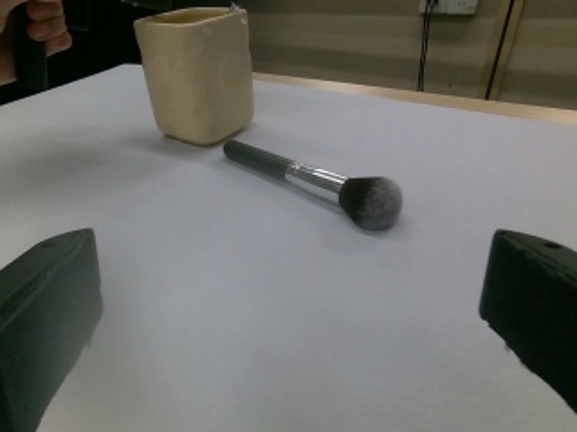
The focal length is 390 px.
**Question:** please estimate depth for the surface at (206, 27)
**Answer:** Depth: 30.7 centimeters.

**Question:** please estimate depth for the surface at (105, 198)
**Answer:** Depth: 29.8 centimeters.

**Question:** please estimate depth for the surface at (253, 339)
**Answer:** Depth: 18.9 centimeters.

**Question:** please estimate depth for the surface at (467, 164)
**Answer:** Depth: 32.1 centimeters.

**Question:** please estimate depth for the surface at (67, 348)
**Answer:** Depth: 7.1 centimeters.

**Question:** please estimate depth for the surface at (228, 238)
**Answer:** Depth: 25.3 centimeters.

